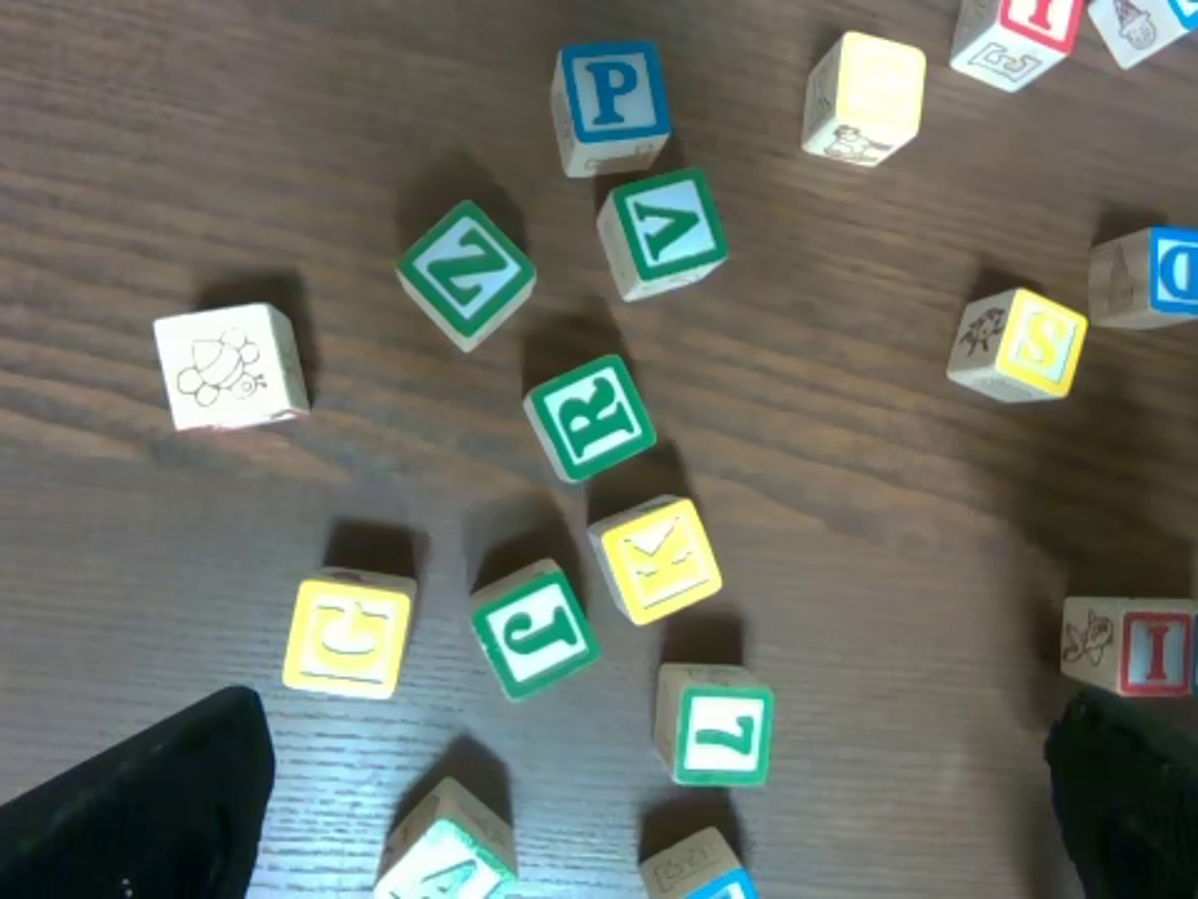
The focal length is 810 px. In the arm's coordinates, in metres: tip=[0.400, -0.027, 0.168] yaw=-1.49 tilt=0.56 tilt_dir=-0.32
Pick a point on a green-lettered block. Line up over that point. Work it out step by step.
Green-lettered block: at (535, 635)
Where the gripper would land: (532, 590)
Error right in the image ≈ 0.001 m
Error up in the image ≈ -0.013 m
Image right, in the arm's axes = (cos(yaw), sin(yaw)) = (cos(-1.49), sin(-1.49)) = (0.081, -0.997)
Image up, in the arm's axes = (-sin(yaw), cos(yaw)) = (0.997, 0.081)
Move = error right × image right + error up × image up = 0.001 × (0.081, -0.997) + (-0.013) × (0.997, 0.081) = (-0.013, -0.002) m
New position = tip + move = (0.400, -0.027) + (-0.013, -0.002) = (0.387, -0.029) m
Length of the move = √((-0.013)² + (-0.002)²) = 0.013 m
Lined up to begin with (within 0.02 m)? 0.013 < 0.02, so yes
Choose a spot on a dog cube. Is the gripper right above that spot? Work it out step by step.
Dog cube: at (607, 91)
Where the gripper would land: (532, 590)
Error right in the image ≈ 0.019 m
Error up in the image ≈ 0.149 m
Image right, in the arm's axes = (cos(yaw), sin(yaw)) = (cos(-1.49), sin(-1.49)) = (0.081, -0.997)
Image up, in the arm's axes = (-sin(yaw), cos(yaw)) = (0.997, 0.081)
Move = error right × image right + error up × image up = 0.019 × (0.081, -0.997) + 0.149 × (0.997, 0.081) = (0.150, -0.007) m
New position = tip + move = (0.400, -0.027) + (0.150, -0.007) = (0.550, -0.034) m
Length of the move = √(0.150² + (-0.007)²) = 0.150 m
Lined up (within 0.02 m)? 0.150 ≥ 0.02, so no
